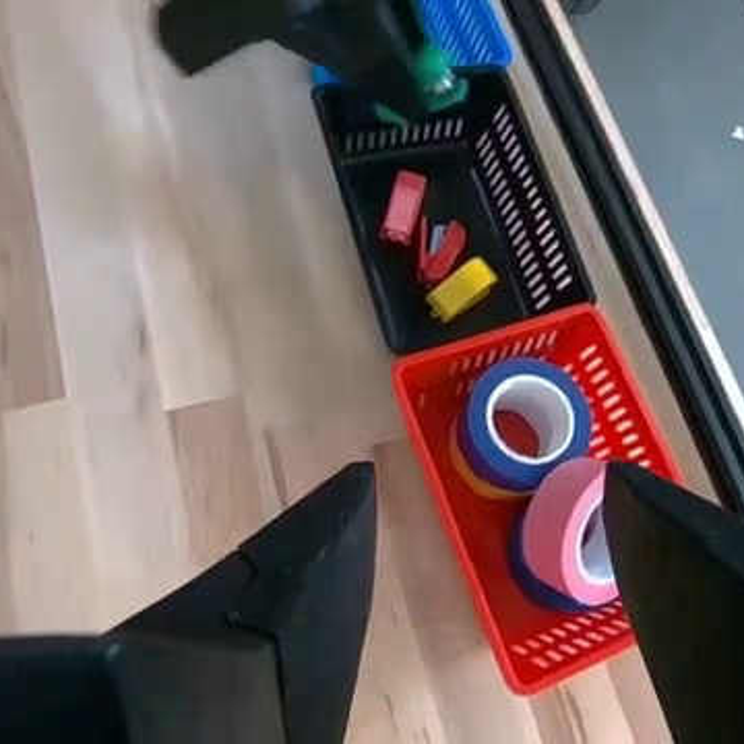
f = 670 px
The way the blue tape roll at pixel (528,385) must go, vertically in the frame, to land at the black basket at pixel (468,147) is up.
For the red basket at pixel (550,643) to be centred across the width of the image, it must move to the left.
the black basket at pixel (468,147) is the destination; in depth from the camera, the pink roll at pixel (569,559) goes farther
In the image, the sideways direction away from the blue tape roll at pixel (528,385) for the gripper is left.
To line up with the pink roll at pixel (569,559), the gripper should sidestep right.
